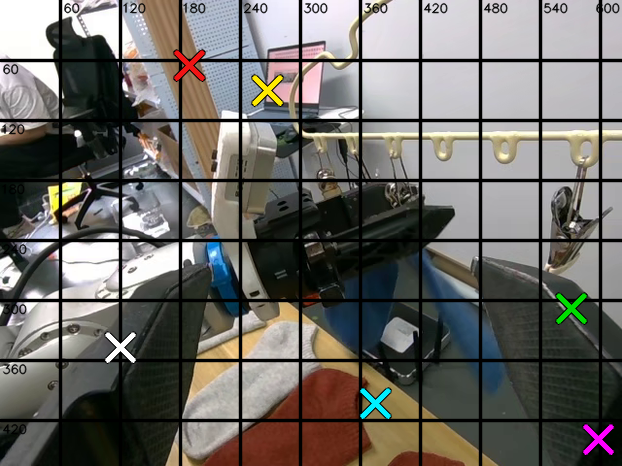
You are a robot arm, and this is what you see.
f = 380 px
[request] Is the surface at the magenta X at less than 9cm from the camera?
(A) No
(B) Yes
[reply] (B)
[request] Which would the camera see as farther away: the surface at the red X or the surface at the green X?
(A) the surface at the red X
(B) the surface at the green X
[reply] (A)
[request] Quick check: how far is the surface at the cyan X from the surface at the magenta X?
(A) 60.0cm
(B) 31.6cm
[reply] (B)
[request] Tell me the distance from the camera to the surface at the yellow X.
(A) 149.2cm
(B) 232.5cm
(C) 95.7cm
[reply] (A)
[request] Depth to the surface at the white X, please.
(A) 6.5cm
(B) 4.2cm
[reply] (A)
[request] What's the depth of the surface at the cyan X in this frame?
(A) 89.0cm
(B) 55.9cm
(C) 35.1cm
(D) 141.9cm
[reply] (C)
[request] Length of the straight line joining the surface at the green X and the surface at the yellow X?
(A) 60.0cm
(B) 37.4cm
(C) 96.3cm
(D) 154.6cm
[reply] (D)
